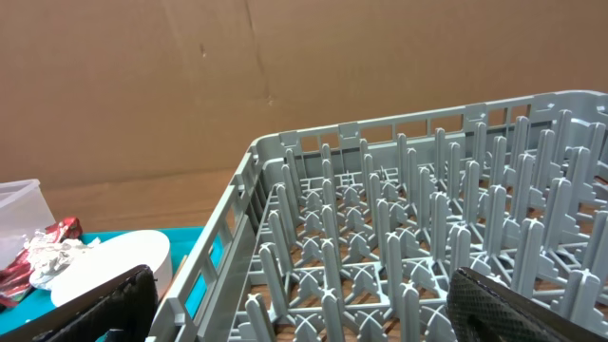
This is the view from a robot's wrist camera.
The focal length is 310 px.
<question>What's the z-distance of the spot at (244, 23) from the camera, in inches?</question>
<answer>21.1 in</answer>
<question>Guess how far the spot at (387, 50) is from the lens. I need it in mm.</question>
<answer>532 mm</answer>
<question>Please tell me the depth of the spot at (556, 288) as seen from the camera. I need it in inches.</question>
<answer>10.6 in</answer>
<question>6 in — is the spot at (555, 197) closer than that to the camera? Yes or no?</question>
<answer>No</answer>
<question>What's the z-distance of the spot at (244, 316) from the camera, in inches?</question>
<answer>11.4 in</answer>
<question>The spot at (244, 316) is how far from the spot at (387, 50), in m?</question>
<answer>0.467 m</answer>
